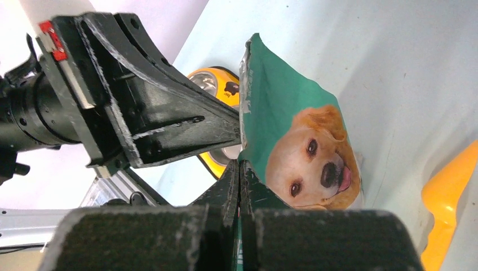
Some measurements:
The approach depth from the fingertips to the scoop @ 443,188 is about 3 in.
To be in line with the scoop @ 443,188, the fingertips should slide 11 in right.
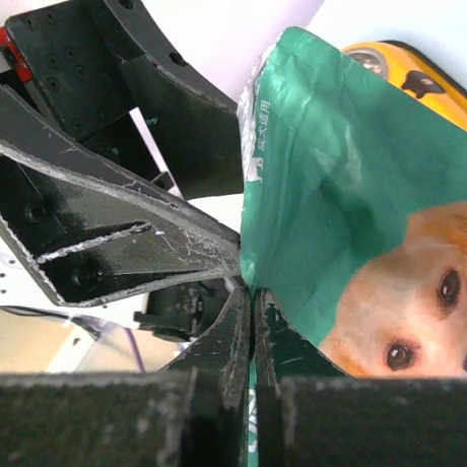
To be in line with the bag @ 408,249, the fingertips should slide 2 in right.
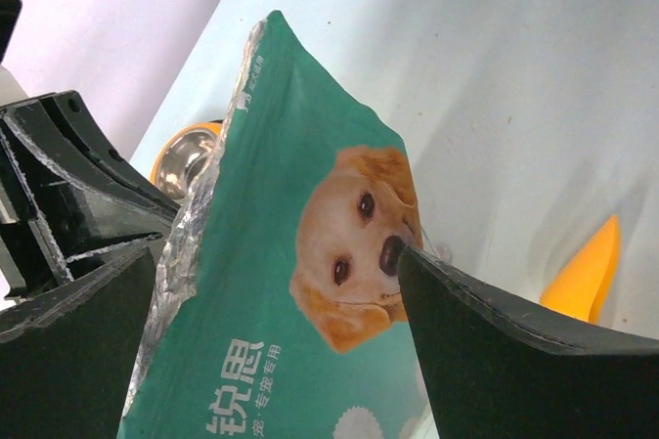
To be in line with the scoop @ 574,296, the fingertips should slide 10 in right.
